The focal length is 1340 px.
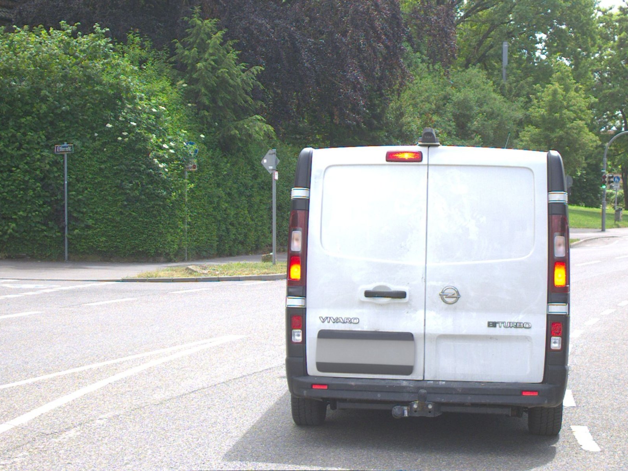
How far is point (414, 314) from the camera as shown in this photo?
8291mm

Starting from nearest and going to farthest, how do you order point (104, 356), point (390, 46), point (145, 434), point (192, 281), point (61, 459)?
1. point (61, 459)
2. point (145, 434)
3. point (104, 356)
4. point (192, 281)
5. point (390, 46)

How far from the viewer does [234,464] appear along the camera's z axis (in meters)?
8.07

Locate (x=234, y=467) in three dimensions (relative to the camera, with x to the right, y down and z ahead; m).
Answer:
(-0.47, 1.36, 7.96)

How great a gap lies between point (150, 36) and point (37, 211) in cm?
866

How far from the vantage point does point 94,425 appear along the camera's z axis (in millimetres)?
9182

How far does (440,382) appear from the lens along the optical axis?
8254 mm

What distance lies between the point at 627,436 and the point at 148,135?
81.1 ft

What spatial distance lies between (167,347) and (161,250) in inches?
752

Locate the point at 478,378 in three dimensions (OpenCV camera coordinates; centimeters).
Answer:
(101, 87, 826)

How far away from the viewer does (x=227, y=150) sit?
36441 millimetres

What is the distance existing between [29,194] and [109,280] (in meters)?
5.28

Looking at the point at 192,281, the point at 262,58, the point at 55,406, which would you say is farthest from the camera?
the point at 262,58

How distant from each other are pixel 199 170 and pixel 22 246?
5.00m

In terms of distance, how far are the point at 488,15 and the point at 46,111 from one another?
40762 millimetres

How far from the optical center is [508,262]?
27.0 feet

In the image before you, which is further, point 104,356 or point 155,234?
point 155,234

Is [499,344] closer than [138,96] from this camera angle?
Yes

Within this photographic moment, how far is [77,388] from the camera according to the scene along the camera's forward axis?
1090 centimetres

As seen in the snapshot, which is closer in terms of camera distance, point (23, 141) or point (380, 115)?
point (23, 141)

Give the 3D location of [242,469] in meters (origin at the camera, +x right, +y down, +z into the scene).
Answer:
(-0.42, 1.37, 7.93)

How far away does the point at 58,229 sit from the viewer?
32.2 meters

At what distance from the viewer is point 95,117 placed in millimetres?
32514
